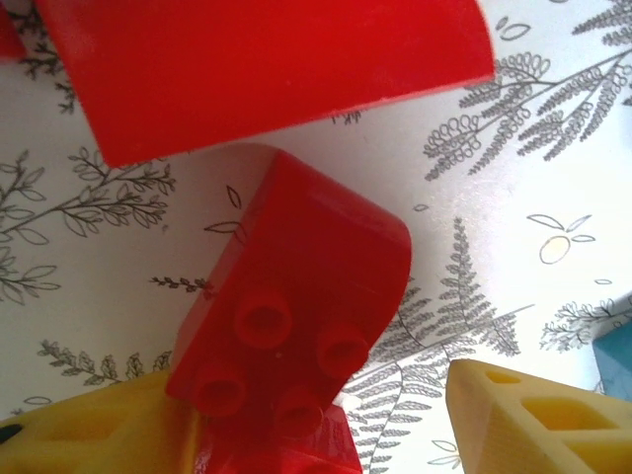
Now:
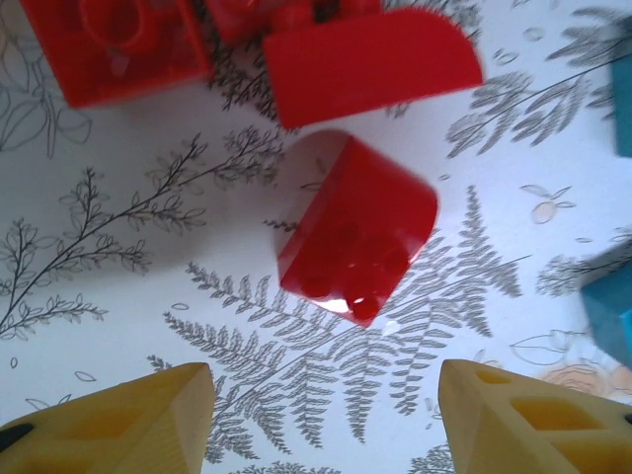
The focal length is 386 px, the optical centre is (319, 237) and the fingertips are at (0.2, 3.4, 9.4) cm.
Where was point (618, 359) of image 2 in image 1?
out of view
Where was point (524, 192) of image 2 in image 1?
[531, 223]
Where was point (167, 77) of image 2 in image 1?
out of view
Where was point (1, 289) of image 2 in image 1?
out of view
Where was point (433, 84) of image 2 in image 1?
[412, 77]
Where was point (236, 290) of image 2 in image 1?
[122, 374]
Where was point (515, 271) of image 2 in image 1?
[513, 324]
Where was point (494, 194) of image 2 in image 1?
[490, 228]
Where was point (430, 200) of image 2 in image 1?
[401, 247]
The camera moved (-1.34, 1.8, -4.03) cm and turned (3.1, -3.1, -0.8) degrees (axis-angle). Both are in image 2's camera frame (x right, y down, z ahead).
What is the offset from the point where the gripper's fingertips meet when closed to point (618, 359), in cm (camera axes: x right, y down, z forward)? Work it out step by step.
Same point in image 1: out of view, so can't triangulate
Depth by eye ≈ 14.6 cm
Right of the camera ≈ 11.5 cm
Down from the camera ≈ 4.7 cm
From the fingertips = (right, down, depth) − fingertips = (11.5, 4.7, 14.6) − (0.2, 3.4, 9.4) = (11.3, 1.3, 5.2) cm
Between the fingers? no
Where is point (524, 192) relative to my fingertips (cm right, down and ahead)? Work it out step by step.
Same point in image 1: (531, 223)
Lens distortion: small
Without the rotation = (531, 223) rotated by (-3.1, 3.1, 0.8) degrees = (559, 247)
Disparity in y = 247 − 192 = 55 px
Pixels from centre = 247 − 237 = 10 px
Depth = (focal length × move down − pixels from centre × move ahead) ÷ disparity = (386 × 1.8 − 10 × (-4.03)) ÷ 55 = (694.8 − (-40.3)) ÷ 55 = 735.1 ÷ 55 = 13.4 cm
Right of the camera = (x − centre x) × depth ÷ focal length = (524 − 319) × 13.4 ÷ 386 = 7.1 cm
Down from the camera = (y − centre y) × depth ÷ focal length = (192 − 237) × 13.4 ÷ 386 = -1.6 cm
From the fingertips = (right, down, depth) − fingertips = (7.1, -1.6, 13.4) − (0.2, 3.4, 9.4) = (6.9, -5.0, 4.0) cm
Between the fingers? no
